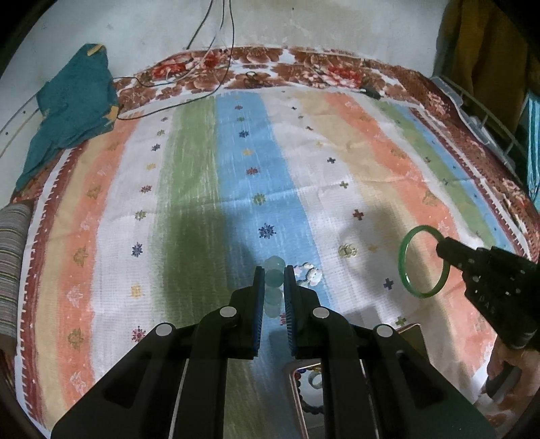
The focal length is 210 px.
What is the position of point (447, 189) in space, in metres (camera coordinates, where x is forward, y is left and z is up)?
(0.371, -0.427, 0.082)

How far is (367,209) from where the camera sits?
1.008 feet

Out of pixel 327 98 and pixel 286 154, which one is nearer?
pixel 286 154

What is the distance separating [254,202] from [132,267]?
20.2cm

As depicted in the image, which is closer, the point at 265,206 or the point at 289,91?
the point at 265,206

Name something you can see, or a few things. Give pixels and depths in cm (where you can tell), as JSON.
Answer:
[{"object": "small clear ring", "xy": [348, 250]}, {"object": "pale blue bead bracelet", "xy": [274, 277]}, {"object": "pastel bead bracelet", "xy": [309, 272]}, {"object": "teal cloth", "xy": [74, 108]}, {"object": "open jewelry box", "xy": [304, 392], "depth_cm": 16.9}, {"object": "wire rack", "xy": [486, 118]}]

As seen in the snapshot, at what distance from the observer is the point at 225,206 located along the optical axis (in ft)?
0.983

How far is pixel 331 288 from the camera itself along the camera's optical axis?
0.242 metres

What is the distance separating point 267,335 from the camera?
207 mm

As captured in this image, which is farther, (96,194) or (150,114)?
(150,114)

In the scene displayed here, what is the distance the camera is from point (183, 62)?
0.582 m

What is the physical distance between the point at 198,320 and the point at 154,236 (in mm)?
135

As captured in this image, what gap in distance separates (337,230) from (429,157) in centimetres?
41.8

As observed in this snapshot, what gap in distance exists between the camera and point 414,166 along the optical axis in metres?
0.389

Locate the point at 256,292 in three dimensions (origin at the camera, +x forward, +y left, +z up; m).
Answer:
(0.095, 0.008, -0.033)

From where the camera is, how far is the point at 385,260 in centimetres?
26.3

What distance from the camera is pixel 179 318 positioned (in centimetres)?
20.5

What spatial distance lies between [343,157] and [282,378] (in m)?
0.373
